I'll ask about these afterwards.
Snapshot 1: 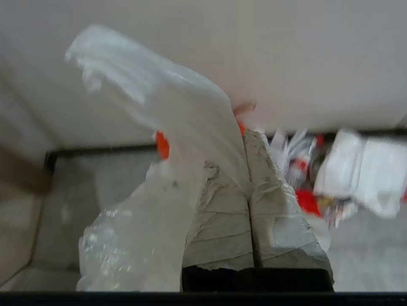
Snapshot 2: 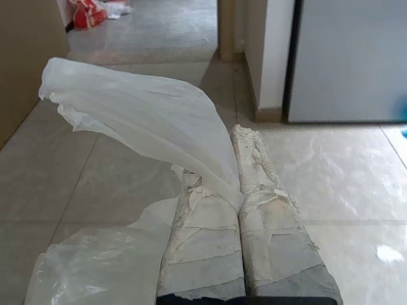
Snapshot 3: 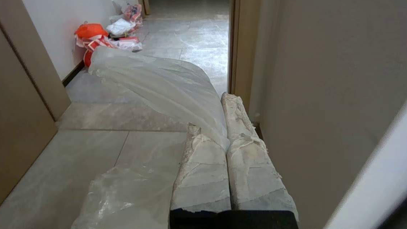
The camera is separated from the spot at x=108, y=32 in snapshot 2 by 2.522 m.
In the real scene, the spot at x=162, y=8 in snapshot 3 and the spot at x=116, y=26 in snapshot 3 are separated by 1.140 m, point to point.
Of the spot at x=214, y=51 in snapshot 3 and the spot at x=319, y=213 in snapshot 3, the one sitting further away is the spot at x=214, y=51 in snapshot 3.
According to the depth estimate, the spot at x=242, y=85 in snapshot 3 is 1.019 m from the camera.
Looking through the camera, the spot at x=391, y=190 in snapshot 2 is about 1.165 m away.
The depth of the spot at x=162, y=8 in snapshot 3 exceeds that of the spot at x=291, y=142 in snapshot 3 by 2.396 m.
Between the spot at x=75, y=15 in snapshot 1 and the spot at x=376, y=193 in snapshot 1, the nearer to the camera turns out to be the spot at x=75, y=15 in snapshot 1.
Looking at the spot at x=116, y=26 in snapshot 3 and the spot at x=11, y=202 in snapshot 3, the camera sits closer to the spot at x=11, y=202 in snapshot 3.
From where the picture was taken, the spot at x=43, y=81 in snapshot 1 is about 0.644 m away.
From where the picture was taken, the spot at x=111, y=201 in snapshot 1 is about 0.922 m away.
